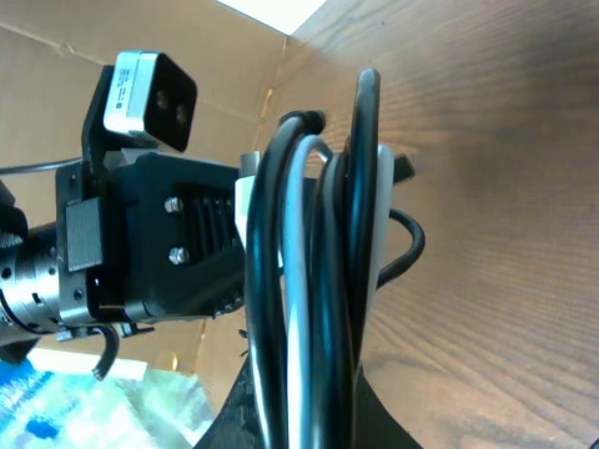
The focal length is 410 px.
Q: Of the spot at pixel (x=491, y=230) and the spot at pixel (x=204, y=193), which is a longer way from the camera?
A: spot at pixel (x=491, y=230)
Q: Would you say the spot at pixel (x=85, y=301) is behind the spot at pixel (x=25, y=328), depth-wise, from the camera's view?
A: no
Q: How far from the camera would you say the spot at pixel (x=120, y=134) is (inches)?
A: 7.3
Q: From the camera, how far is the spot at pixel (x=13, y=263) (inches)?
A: 7.2
